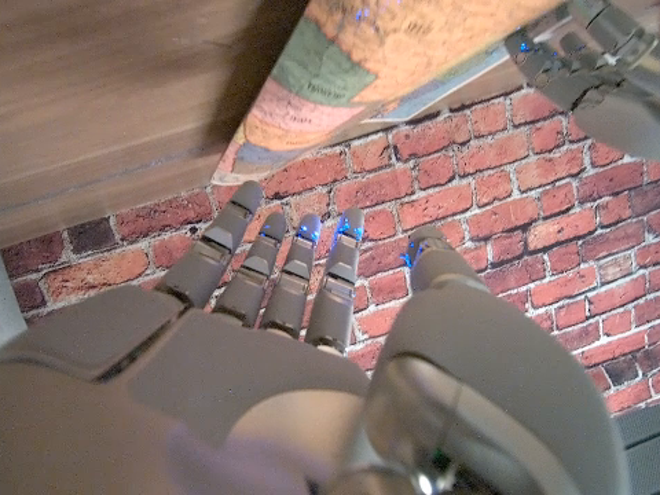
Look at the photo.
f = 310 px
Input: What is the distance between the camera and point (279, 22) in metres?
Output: roughly 0.182 m
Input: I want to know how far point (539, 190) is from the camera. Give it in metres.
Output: roughly 0.764 m
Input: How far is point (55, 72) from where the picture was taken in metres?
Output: roughly 0.150 m
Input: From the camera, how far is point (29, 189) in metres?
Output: roughly 0.290 m
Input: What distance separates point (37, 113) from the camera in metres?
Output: roughly 0.176 m
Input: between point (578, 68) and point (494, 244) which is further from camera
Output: point (494, 244)
